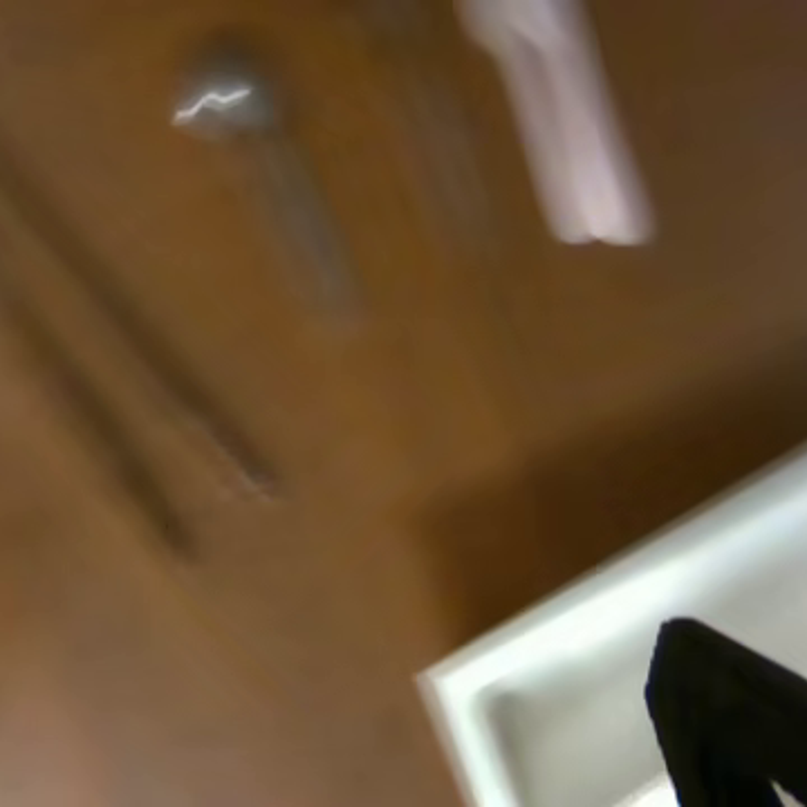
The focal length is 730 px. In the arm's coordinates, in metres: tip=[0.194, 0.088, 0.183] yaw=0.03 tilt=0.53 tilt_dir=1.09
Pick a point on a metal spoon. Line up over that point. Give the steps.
Metal spoon: at (227, 108)
Going straight down, the gripper lands at: (170, 489)
Offset right in the picture ≈ 0.021 m
Offset up in the picture ≈ 0.151 m
Picture right, in the arm's axes = (cos(yaw), sin(yaw)) = (cos(0.03), sin(0.03)) = (1.000, 0.030)
Picture up, in the arm's axes = (-sin(yaw), cos(yaw)) = (-0.030, 1.000)
Move = offset right · picture right + offset up · picture up = 0.021 · (1.000, 0.030) + 0.151 · (-0.030, 1.000) = (0.016, 0.152) m
Goal = tip + move = (0.194, 0.088) + (0.016, 0.152) = (0.210, 0.240) m
Distance to move = √(0.016² + 0.152²) = 0.153 m
Lined up before the move (within 0.02 m)? 0.153 ≥ 0.02, so no
